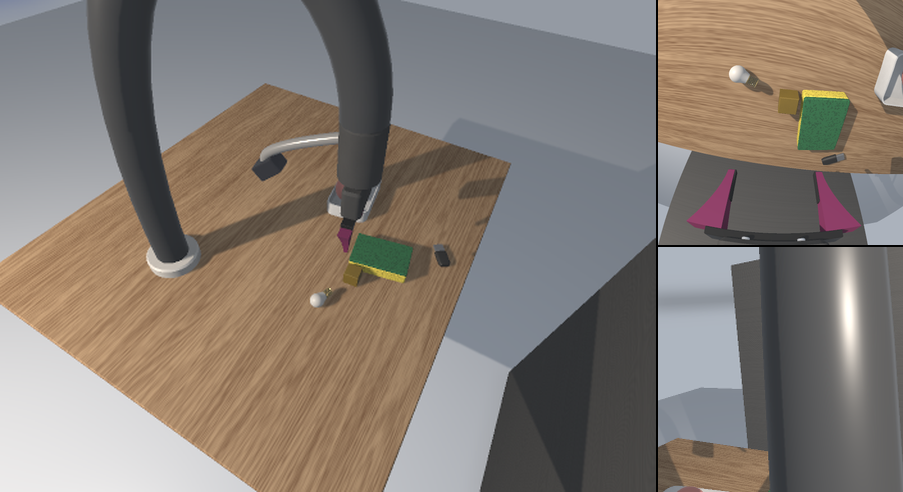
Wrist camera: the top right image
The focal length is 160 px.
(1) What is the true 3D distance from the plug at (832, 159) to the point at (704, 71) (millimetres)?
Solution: 291mm
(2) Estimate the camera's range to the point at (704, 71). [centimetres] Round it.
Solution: 21cm
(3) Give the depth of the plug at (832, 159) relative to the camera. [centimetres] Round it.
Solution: 32cm
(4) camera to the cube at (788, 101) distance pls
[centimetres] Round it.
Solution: 22cm
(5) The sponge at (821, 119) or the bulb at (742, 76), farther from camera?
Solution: the sponge
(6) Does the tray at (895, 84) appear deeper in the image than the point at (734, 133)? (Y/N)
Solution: N
